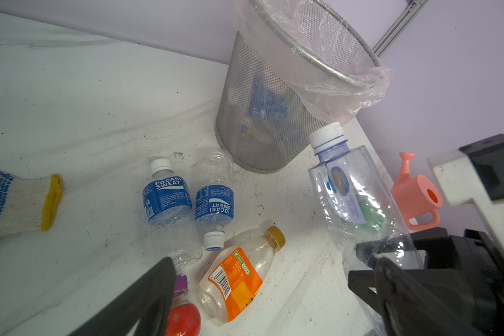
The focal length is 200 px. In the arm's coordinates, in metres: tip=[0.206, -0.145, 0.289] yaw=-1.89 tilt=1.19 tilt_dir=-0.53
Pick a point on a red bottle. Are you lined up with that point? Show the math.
Red bottle: pixel (183, 323)
Spot straight below the gripper: (193, 307)
Offset right in the picture ≈ -0.010 m
Offset up in the picture ≈ -0.015 m
Picture right, in the arm's axes = (cos(yaw), sin(yaw)) = (cos(-1.89), sin(-1.89)) = (-0.314, -0.949)
Picture up, in the arm's axes = (-sin(yaw), cos(yaw)) = (0.949, -0.314)
Move = offset right × picture right + offset up × picture up = -0.010 × (-0.314, -0.949) + (-0.015) × (0.949, -0.314) = (-0.011, 0.014) m
Goal = tip + move = (0.206, -0.145) + (-0.011, 0.014) = (0.195, -0.131) m
Length of the move = √((-0.011)² + 0.014²) = 0.018 m
Lined up (within 0.02 m)? 0.018 < 0.02, so yes
